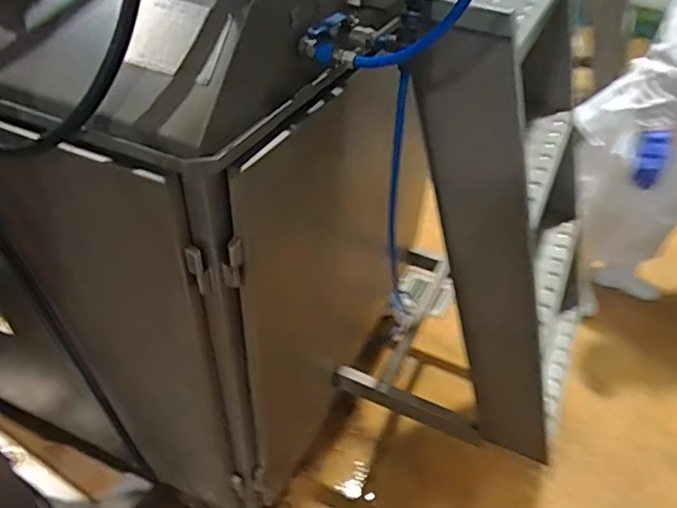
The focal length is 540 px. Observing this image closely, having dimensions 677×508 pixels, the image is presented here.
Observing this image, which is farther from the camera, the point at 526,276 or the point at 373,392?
the point at 373,392

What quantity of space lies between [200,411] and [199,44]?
1.08 meters

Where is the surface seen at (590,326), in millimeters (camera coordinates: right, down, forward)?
(949, 274, 1969)

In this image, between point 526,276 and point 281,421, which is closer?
point 526,276

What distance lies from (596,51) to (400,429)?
1.94 meters

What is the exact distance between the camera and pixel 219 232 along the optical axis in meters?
0.66

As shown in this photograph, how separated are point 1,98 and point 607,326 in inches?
78.02

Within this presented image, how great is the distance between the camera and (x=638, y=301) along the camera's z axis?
6.735ft

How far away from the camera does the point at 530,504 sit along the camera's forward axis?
145.1 centimetres

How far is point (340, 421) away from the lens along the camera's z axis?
5.031 feet

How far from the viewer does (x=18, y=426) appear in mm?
1404

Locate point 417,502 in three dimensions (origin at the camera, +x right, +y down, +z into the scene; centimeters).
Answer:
(21.6, 67.6, 142.3)

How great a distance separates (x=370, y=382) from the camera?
1285 mm

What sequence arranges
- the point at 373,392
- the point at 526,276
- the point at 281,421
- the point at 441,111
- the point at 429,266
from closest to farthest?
the point at 441,111 < the point at 526,276 < the point at 281,421 < the point at 373,392 < the point at 429,266

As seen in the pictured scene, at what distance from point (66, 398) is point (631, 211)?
1898 mm

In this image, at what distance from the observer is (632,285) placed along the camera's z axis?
204.9 cm

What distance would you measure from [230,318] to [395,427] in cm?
96.7

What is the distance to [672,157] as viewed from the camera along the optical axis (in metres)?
1.54

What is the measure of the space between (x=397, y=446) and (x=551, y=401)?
1.713ft

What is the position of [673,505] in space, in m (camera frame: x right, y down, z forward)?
(0.965, 0.724, 1.476)

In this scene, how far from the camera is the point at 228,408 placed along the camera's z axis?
86.6 centimetres

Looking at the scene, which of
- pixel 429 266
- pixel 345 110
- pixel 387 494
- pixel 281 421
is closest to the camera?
pixel 345 110
